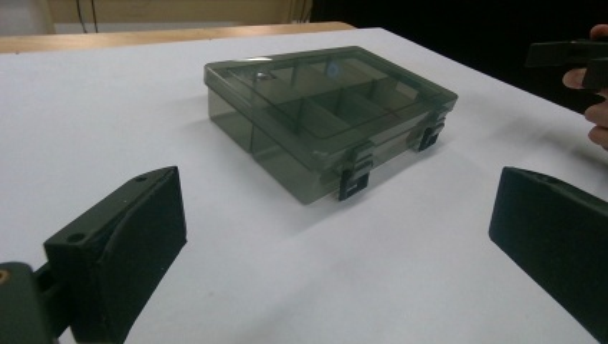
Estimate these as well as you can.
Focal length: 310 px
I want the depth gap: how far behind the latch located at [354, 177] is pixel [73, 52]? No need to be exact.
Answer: about 0.10 meters
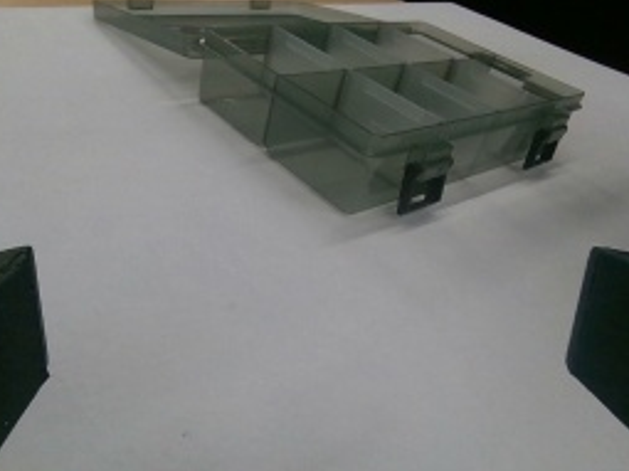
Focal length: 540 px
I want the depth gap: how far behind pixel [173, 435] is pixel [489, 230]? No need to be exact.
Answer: about 0.13 meters
